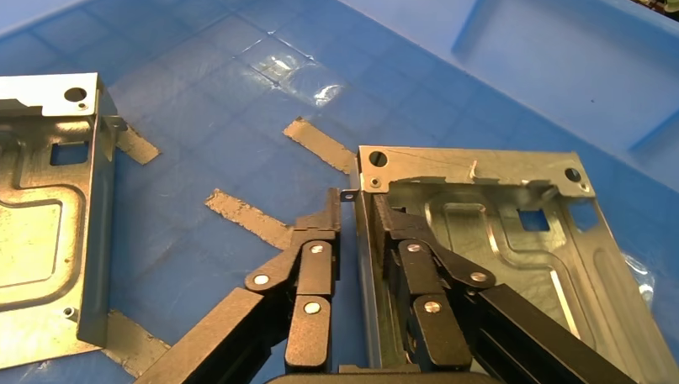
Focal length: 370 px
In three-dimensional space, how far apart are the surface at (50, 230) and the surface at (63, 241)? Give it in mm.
9
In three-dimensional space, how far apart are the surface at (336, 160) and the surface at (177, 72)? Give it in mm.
118
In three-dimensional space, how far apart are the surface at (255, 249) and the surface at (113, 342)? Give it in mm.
71
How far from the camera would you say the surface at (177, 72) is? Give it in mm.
234
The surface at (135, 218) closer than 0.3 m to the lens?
yes
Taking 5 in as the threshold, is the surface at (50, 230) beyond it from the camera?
yes
